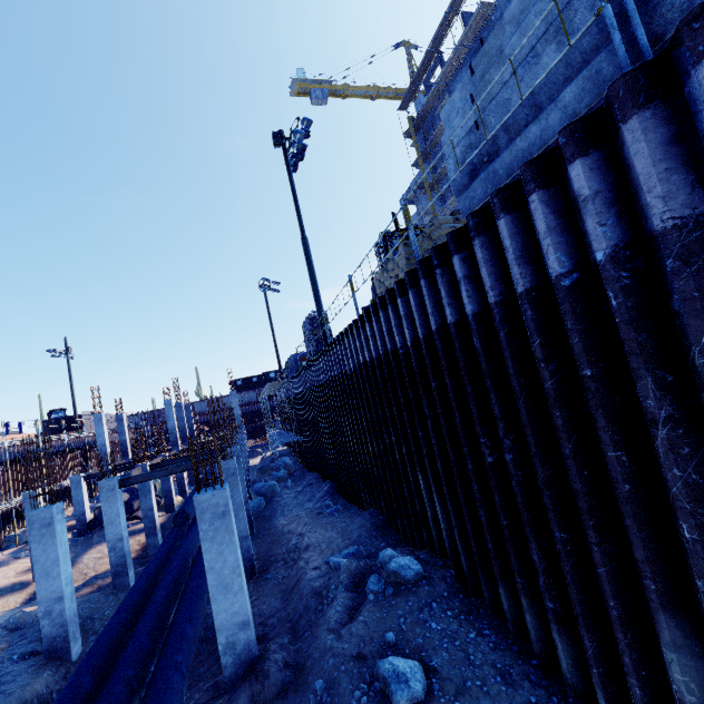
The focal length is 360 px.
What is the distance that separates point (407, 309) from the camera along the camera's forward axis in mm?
6923

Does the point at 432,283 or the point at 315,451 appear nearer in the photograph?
the point at 432,283

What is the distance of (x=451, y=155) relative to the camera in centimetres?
586

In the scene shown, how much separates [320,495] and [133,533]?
42.0 feet

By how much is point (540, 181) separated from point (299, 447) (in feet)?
83.7

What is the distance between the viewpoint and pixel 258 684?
20.0ft

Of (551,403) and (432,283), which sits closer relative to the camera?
(551,403)

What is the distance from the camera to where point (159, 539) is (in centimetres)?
1932

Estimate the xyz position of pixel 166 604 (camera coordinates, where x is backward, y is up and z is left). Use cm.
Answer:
(-913, -647, 476)

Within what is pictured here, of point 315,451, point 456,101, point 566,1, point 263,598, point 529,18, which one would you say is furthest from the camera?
point 315,451

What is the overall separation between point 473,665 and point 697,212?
6097 mm

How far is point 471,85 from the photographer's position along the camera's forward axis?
521 cm

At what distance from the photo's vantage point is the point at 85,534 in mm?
22312

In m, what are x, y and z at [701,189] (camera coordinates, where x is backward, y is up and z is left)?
(-2.56, 1.16, -2.51)

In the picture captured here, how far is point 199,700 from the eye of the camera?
23.0ft

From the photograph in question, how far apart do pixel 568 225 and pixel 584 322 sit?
978 mm

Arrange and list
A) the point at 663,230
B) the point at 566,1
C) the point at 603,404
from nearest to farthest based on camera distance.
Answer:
the point at 663,230, the point at 603,404, the point at 566,1

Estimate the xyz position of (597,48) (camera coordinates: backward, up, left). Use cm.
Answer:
(-356, 302, -245)

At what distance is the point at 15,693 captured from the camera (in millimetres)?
8420

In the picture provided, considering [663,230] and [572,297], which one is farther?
[572,297]

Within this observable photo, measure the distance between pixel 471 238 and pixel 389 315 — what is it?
3.29 meters

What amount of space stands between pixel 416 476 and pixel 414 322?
353cm

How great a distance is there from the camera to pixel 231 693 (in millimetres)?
6283
